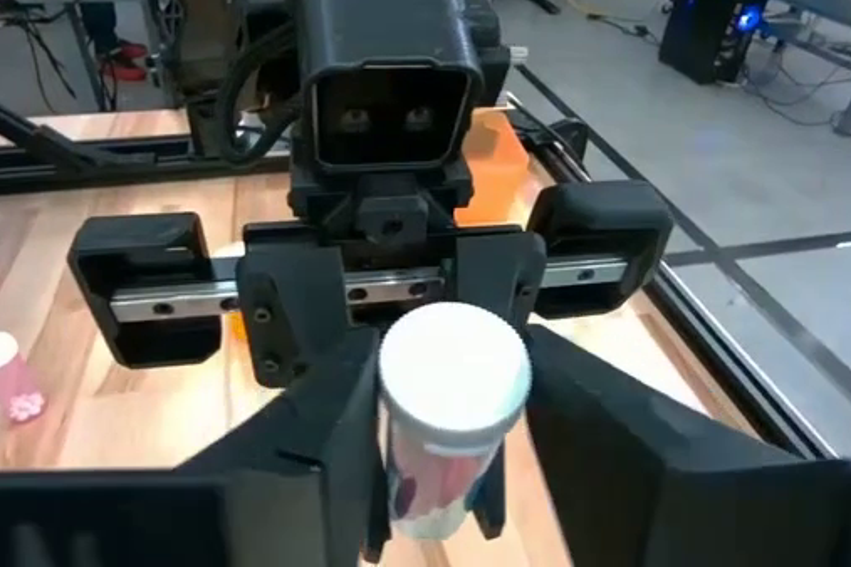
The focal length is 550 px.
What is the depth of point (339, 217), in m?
0.168
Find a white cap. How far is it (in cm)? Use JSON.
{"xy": [455, 368], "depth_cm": 9.0}
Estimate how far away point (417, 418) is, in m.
0.083
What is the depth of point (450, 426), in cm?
8.3
